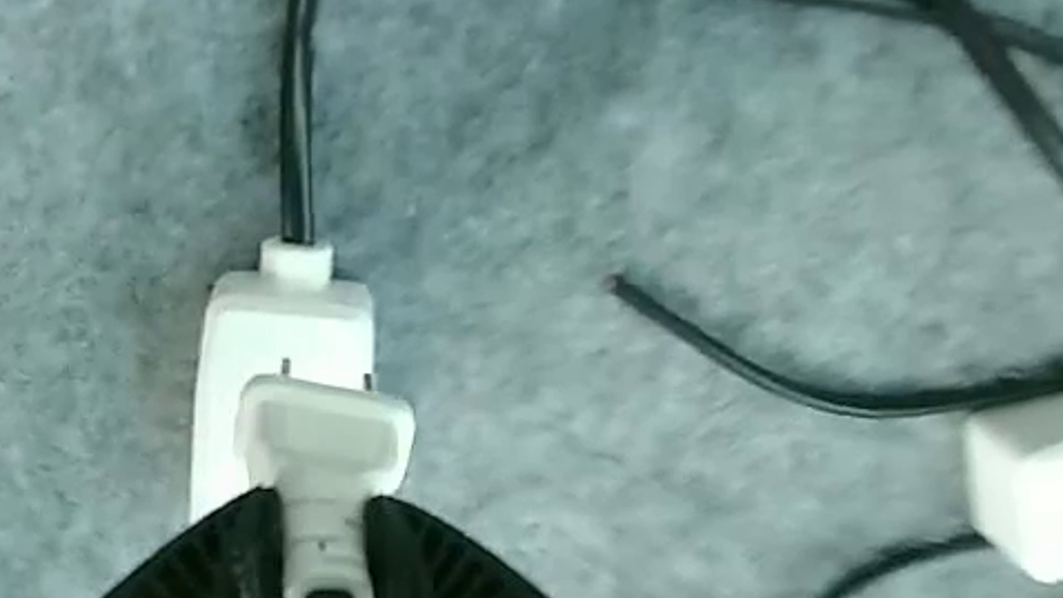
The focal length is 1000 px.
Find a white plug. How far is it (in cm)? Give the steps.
Location: (1030, 447)
Edge pixels: (1028, 403), (1028, 572)
Size in pixels = 572 - 403 = 169 px
Physical size ≈ 3.1 cm
Depth = focal length · physical size / size in pixels = 1000 · 3.1 / 169 = 18.3 cm
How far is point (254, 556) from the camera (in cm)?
11.1
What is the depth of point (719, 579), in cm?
20.5
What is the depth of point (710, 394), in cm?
19.0
